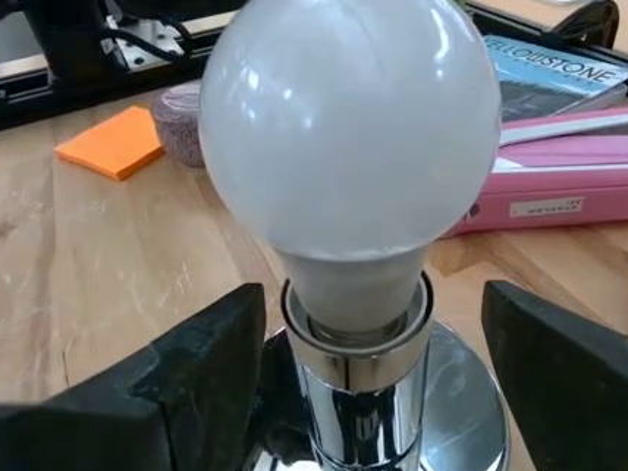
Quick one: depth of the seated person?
I don't see a seated person.
What's the distance to the lightbulb at (349, 119) from the camera position?
The distance from the camera to the lightbulb at (349, 119) is 6 cm.
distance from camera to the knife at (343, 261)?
There isn't a knife in this view.
What is the direct line distance between the spot at (256, 163) and the pink case at (570, 178)?
The straight-line distance between the spot at (256, 163) and the pink case at (570, 178) is 22 cm.
